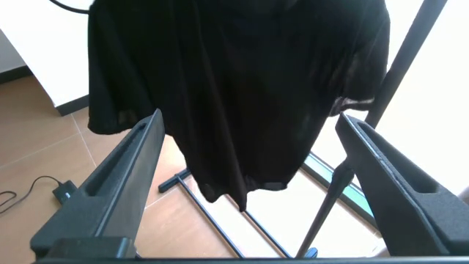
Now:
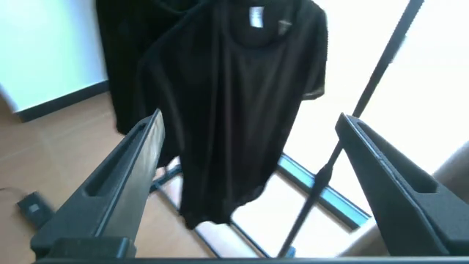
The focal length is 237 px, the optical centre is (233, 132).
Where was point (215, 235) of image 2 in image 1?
[234, 231]
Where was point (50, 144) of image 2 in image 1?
[83, 136]
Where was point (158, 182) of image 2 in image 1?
[180, 177]
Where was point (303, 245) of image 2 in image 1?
[324, 243]
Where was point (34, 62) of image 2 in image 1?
[69, 60]
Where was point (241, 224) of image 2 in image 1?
[261, 221]
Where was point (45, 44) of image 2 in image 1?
[79, 43]
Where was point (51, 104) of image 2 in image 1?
[84, 99]
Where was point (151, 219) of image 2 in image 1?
[172, 211]
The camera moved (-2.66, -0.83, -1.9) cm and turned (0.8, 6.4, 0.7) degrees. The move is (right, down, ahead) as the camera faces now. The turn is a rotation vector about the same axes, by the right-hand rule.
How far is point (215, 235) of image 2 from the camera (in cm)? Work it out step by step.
Same point in image 1: (234, 231)
Lens distortion: small
With the camera's turn undone = (234, 231) rotated by (-0.8, -6.4, -0.7) degrees = (209, 236)
Shift in x = 209 - 215 = -6 px, too small to triangulate
Depth ≈ 114.0 cm
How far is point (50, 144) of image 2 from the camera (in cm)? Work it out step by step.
Same point in image 1: (83, 136)
Lens distortion: small
With the camera's turn undone = (83, 136) rotated by (-0.8, -6.4, -0.7) degrees = (43, 142)
Shift in x = 43 - 50 = -7 px, too small to triangulate
Depth ≈ 148.1 cm
